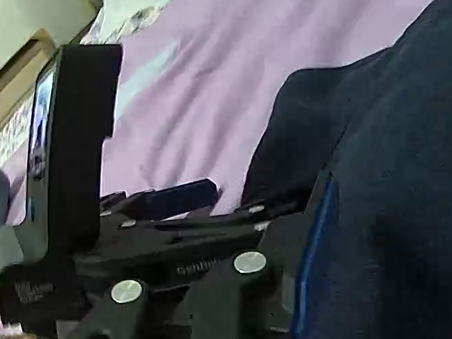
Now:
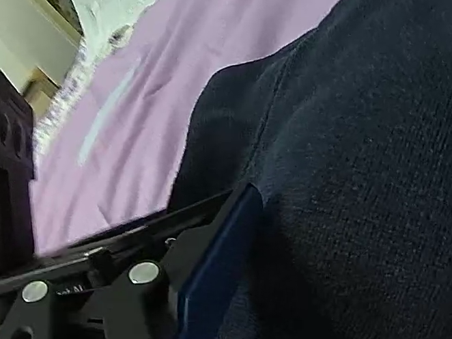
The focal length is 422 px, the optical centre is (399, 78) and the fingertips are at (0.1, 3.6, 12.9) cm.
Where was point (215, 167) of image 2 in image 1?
[294, 155]
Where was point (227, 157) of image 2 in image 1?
[304, 146]
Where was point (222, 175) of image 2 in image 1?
[298, 163]
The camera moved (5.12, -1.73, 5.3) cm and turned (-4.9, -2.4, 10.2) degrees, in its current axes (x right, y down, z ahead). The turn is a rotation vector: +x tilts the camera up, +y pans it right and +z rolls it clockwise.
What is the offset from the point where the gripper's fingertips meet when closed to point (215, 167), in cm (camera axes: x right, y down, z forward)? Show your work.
In image 1: (294, 155)
Lens distortion: too large to triangulate
Depth by eye ≈ 18.4 cm
Right of the camera ≈ -8.7 cm
Down from the camera ≈ 4.3 cm
From the fingertips = (right, down, depth) − fingertips = (-8.7, 4.3, 18.4) − (0.1, 3.6, 12.9) = (-8.8, 0.7, 5.5) cm
Would closing now pinch that exact spot? no
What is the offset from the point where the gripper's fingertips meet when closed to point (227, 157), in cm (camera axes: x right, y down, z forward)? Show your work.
In image 1: (304, 146)
Lens distortion: too large to triangulate
Depth by eye ≈ 18.5 cm
Right of the camera ≈ -8.1 cm
Down from the camera ≈ 3.8 cm
From the fingertips = (right, down, depth) − fingertips = (-8.1, 3.8, 18.5) − (0.1, 3.6, 12.9) = (-8.2, 0.2, 5.6) cm
Would closing now pinch that exact spot? no
